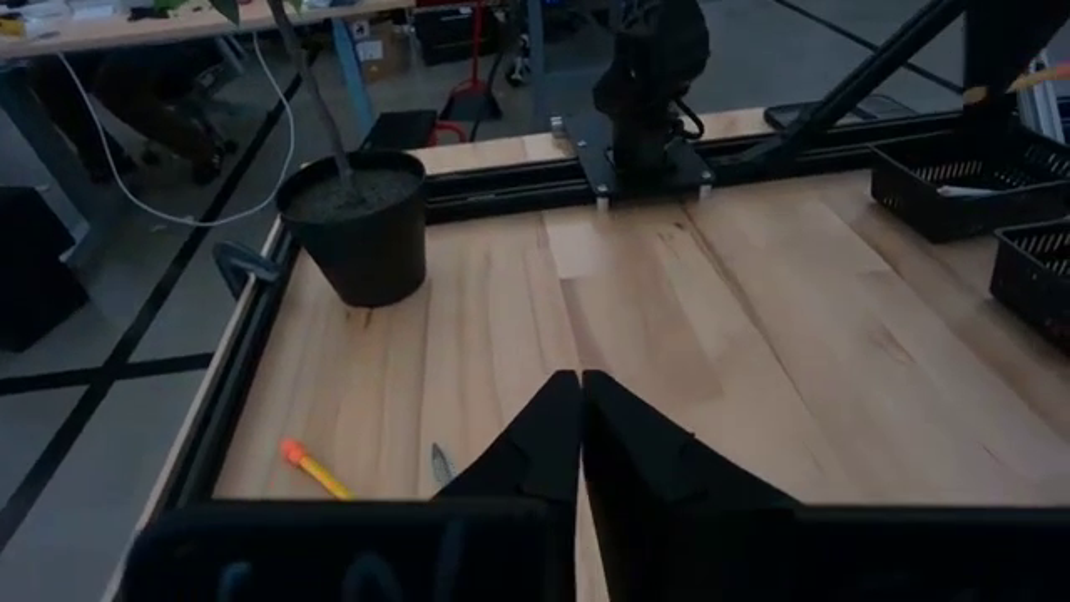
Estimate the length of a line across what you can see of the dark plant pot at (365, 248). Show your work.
Actual size ≈ 10.0 cm
Edges: (292, 231), (424, 228)
Size in pixels = √((424 - 292)² + (231 - 228)²) = 132 px
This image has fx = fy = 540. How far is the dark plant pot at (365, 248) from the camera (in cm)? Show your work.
Depth = focal length · actual size / size in pixels = 540 · 10.0 / 132 = 40.9 cm
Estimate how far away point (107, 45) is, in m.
1.617
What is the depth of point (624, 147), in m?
0.543
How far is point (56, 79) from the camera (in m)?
2.158
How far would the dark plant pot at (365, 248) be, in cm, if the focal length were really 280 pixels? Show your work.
Depth = focal length · actual size / size in pixels = 280 · 10.0 / 132 = 21.2 cm
